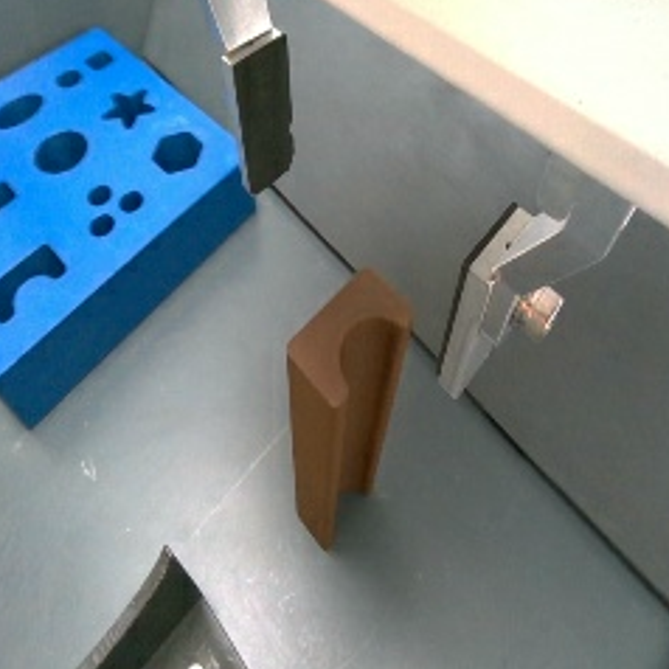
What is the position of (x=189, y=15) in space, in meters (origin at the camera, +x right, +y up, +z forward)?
(-0.156, 0.259, 0.472)

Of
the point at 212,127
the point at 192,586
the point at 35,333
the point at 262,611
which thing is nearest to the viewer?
the point at 192,586

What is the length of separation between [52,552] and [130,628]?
0.348 feet

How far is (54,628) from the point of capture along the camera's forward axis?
25.7cm

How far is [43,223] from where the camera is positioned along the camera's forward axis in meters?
0.33

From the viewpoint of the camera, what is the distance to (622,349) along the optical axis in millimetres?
276

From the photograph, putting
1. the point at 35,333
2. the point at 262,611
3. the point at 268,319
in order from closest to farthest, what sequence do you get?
the point at 262,611 < the point at 35,333 < the point at 268,319

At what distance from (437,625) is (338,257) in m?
0.23

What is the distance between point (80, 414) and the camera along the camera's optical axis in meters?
0.32

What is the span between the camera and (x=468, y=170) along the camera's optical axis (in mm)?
324

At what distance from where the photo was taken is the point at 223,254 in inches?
15.31

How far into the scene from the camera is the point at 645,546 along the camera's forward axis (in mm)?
274

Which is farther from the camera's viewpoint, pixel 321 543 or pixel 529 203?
pixel 529 203

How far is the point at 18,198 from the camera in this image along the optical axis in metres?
0.34

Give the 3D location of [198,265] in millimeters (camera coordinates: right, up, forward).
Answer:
(-118, 45, 379)

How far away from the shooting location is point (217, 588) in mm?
270

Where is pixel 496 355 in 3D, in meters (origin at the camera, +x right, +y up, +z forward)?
(0.117, -0.011, 0.317)

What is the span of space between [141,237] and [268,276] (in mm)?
103

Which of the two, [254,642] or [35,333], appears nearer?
[254,642]

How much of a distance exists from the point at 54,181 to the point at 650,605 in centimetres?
48.5

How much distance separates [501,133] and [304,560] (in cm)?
25.8

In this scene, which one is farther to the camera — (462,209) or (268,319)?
(268,319)

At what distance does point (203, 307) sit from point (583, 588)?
12.34 inches
